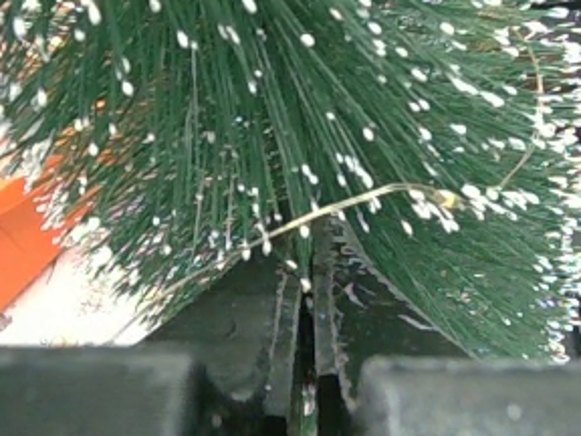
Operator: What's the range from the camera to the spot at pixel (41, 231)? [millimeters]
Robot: From the viewpoint of this photo, the spot at pixel (41, 231) is 427 mm away.
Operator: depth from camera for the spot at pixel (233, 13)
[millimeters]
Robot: Judging by eye, the spot at pixel (233, 13) is 96 mm from the camera.
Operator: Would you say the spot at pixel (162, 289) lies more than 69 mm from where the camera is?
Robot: yep
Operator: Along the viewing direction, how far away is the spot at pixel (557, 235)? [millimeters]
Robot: The distance between the camera and the spot at pixel (557, 235) comes out to 141 mm.
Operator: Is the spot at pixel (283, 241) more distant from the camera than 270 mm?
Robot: nope
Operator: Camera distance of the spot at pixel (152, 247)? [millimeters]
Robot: The spot at pixel (152, 247) sits 117 mm from the camera.
